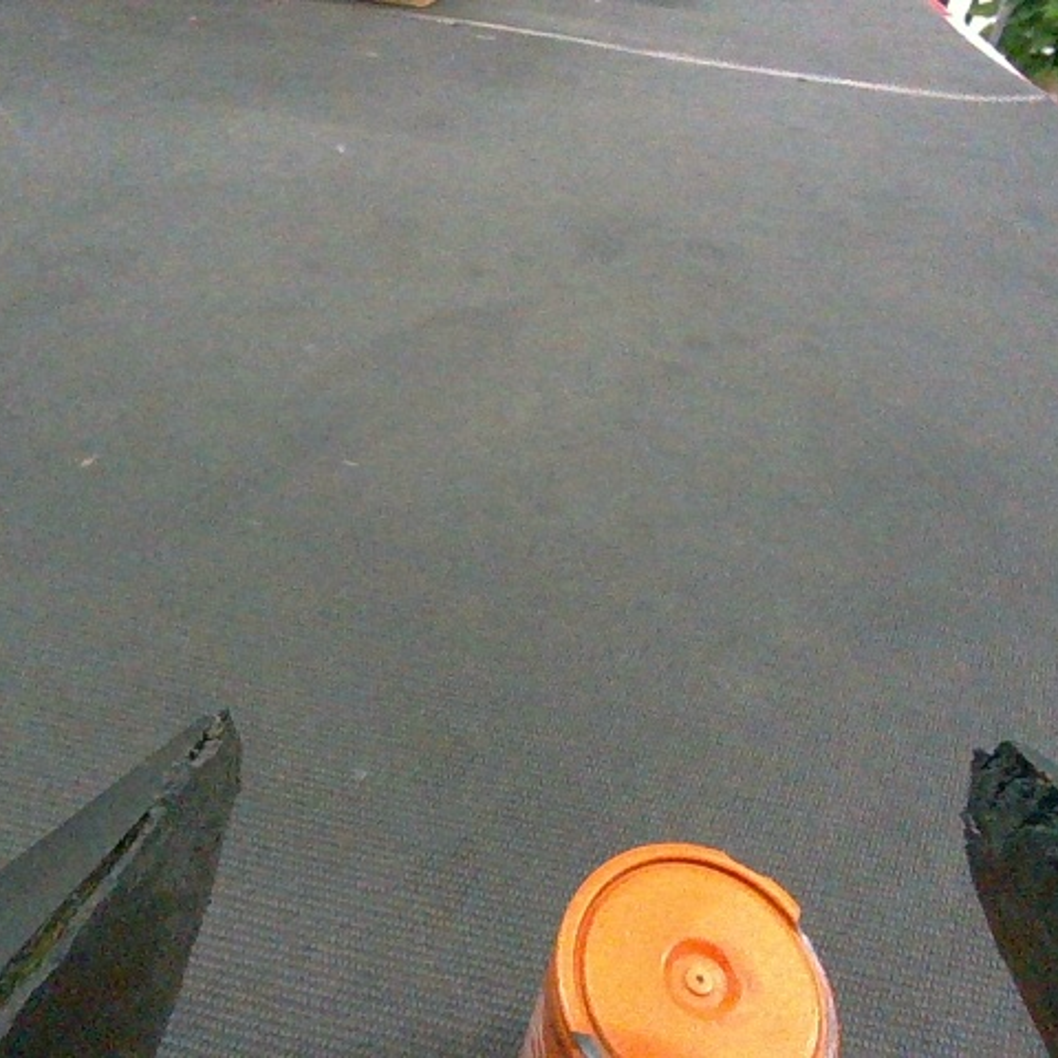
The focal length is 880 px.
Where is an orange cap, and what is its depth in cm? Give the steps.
Pixel: (684, 957)
Edge pixels: (556, 951), (812, 951)
Apparent size = 812 − 556 = 256 px
Actual size ≈ 4.1 cm
Depth = focal length × actual size ÷ apparent size = 880 × 4.1 ÷ 256 = 14.1 cm
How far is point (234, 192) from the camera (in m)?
0.582
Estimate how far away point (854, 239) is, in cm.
62.4
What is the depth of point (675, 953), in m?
0.136
